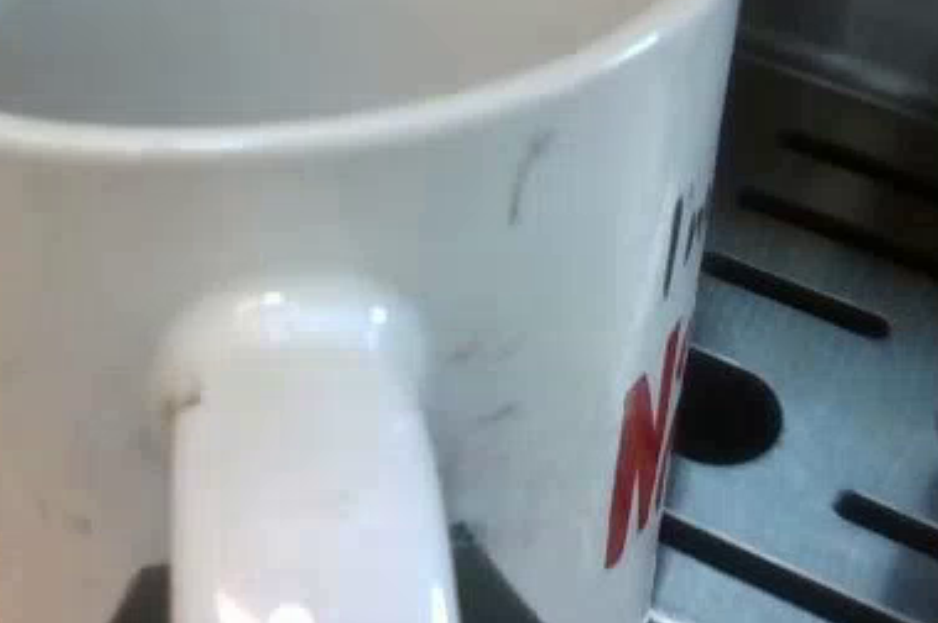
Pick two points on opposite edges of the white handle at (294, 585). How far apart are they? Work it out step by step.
Actual span ~ 1.6 cm
Edges: (174, 590), (451, 580)
Span in the image = sqrt((451 - 174)**2 + (590 - 580)**2) = 277 px
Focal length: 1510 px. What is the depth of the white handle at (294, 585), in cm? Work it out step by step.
Depth = focal length * actual span / span in the image = 1510 * 1.6 / 277 = 8.7 cm
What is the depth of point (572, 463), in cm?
13.5
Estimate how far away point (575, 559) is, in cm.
14.7
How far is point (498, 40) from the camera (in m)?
0.159
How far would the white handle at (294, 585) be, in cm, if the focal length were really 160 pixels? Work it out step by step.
Depth = focal length * actual span / span in the image = 160 * 1.6 / 277 = 0.9 cm
